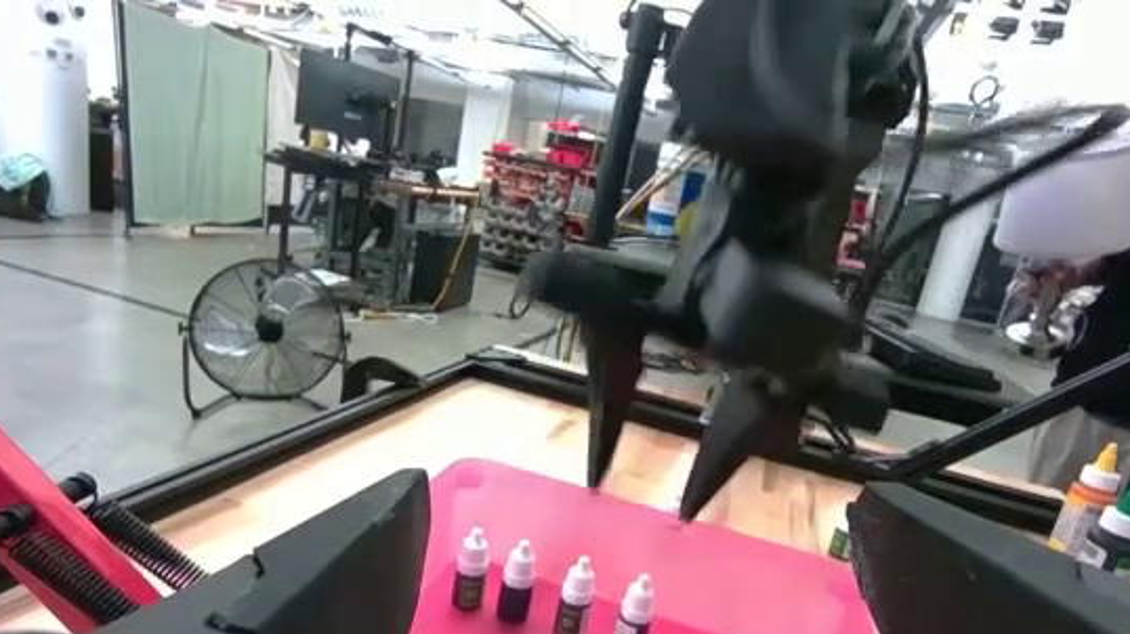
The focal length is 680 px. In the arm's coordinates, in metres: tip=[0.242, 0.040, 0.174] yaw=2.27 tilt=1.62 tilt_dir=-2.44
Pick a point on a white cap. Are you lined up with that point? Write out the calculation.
White cap: at (475, 557)
Spot straight below the gripper: below the image
Gap right in the image ≈ -0.046 m
Gap up in the image ≈ 0.278 m
Image right, in the arm's axes = (cos(yaw), sin(yaw)) = (cos(2.27), sin(2.27)) = (-0.644, 0.765)
Image up, in the arm's axes = (-sin(yaw), cos(yaw)) = (-0.765, -0.644)
Move = gap right × image right + gap up × image up = -0.046 × (-0.644, 0.765) + 0.278 × (-0.765, -0.644) = (-0.183, -0.214) m
Goal = tip + move = (0.242, 0.040) + (-0.183, -0.214) = (0.059, -0.174) m
Distance to move = √((-0.183)² + (-0.214)²) = 0.282 m
Lined up (within 0.02 m)? 0.282 ≥ 0.02, so no
